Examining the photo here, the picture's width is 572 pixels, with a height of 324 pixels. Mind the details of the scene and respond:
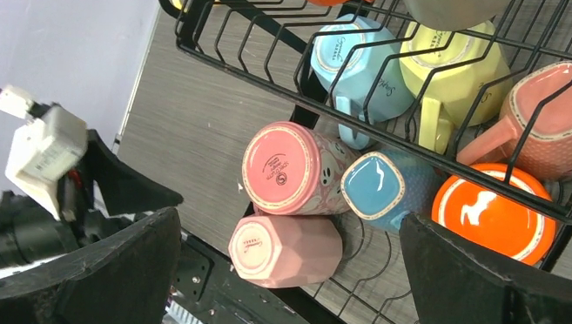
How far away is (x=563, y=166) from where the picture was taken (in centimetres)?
26.4

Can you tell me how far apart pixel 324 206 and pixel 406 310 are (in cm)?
15.0

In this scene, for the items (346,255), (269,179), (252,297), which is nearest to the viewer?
(269,179)

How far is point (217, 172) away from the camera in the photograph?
0.58 m

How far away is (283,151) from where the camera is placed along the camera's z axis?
0.34 m

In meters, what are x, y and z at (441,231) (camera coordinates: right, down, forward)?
(0.049, 0.022, 0.116)

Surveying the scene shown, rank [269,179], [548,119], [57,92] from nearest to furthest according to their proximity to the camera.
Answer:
[548,119] < [269,179] < [57,92]

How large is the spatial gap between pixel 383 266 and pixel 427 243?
30.4cm

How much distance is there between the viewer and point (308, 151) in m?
0.33

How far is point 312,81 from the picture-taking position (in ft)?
1.39

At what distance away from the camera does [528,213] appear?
9.88 inches

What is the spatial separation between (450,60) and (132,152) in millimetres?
599

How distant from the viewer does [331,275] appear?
41.5 cm

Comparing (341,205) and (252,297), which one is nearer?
(341,205)

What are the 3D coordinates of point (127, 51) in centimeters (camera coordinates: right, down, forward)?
(-31.8, -22.1, 77.2)

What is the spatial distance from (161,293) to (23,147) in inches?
7.62

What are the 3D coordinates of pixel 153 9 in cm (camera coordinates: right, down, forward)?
(-25.3, -29.3, 73.6)

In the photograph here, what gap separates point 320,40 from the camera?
1.129 feet

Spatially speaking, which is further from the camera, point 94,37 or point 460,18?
point 94,37

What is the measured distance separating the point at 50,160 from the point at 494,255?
0.27 meters

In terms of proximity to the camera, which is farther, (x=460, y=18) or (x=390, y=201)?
(x=390, y=201)

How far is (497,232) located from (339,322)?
0.23m

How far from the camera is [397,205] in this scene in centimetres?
28.8
